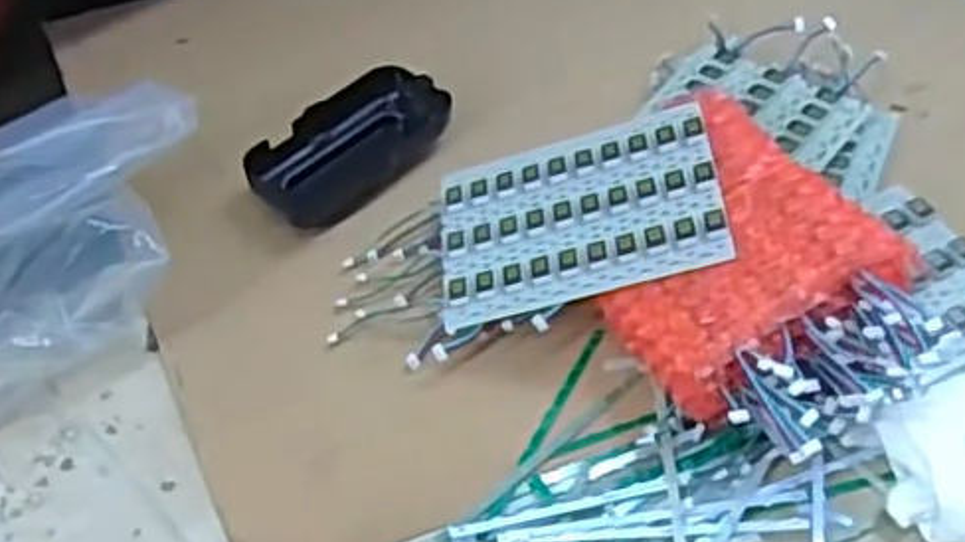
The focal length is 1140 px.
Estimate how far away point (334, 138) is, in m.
0.572
